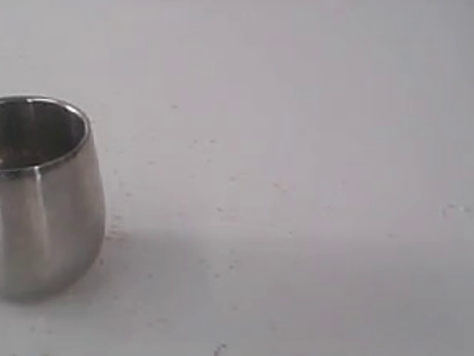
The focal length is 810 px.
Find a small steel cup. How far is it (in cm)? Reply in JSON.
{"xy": [20, 195], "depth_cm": 35.0}
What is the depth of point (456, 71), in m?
0.571
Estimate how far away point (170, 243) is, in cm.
42.6
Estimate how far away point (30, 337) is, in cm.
37.2
